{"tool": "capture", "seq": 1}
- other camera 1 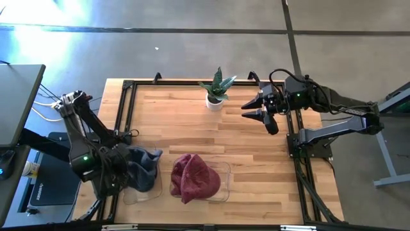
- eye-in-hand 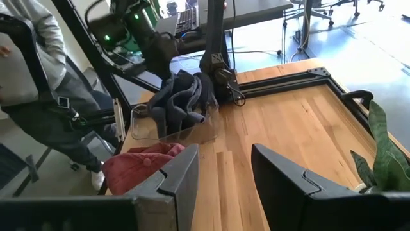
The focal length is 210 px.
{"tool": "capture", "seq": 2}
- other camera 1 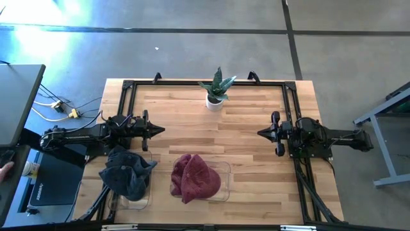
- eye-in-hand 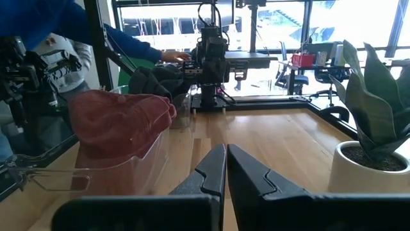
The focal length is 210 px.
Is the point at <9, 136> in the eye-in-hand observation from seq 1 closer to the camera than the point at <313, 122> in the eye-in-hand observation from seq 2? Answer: No
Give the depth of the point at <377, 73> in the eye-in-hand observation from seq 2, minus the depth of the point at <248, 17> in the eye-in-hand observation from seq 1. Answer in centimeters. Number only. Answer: -76.0
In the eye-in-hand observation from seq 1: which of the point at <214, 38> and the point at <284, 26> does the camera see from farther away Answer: point at <284, 26>
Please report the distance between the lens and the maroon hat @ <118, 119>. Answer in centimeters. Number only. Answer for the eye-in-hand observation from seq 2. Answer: 36.4
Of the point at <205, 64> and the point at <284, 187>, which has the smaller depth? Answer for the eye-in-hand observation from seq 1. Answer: point at <284, 187>
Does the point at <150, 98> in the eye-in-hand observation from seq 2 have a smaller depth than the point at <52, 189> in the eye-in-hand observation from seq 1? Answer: Yes
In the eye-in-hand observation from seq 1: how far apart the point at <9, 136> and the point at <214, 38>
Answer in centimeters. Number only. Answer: 318.3
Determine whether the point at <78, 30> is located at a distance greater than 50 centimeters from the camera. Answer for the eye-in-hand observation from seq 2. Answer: Yes
